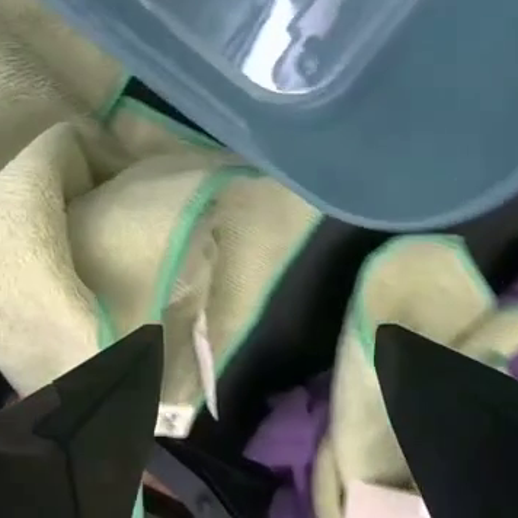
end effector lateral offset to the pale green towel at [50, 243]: Left by 74 millimeters.
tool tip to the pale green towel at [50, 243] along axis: 63 millimeters.
